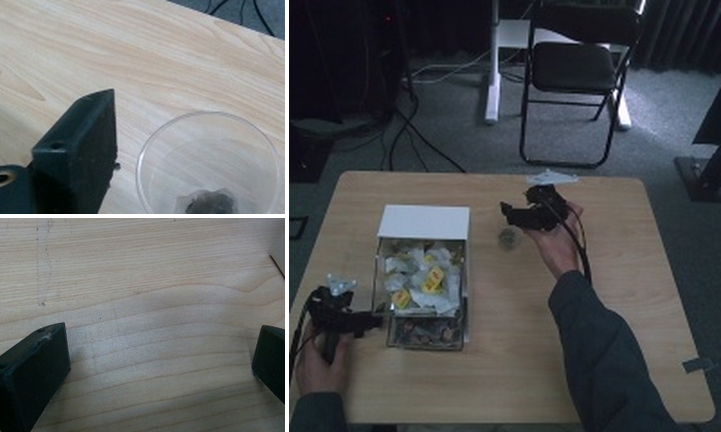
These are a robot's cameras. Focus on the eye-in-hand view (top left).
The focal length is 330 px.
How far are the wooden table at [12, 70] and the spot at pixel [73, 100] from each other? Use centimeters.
9.0 cm

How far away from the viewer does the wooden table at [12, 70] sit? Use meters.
0.371 m

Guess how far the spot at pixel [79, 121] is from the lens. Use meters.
0.082 m

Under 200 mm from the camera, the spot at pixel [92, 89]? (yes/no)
no

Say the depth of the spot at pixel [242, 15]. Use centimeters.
133.1 cm

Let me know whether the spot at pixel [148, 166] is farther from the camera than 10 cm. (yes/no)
yes

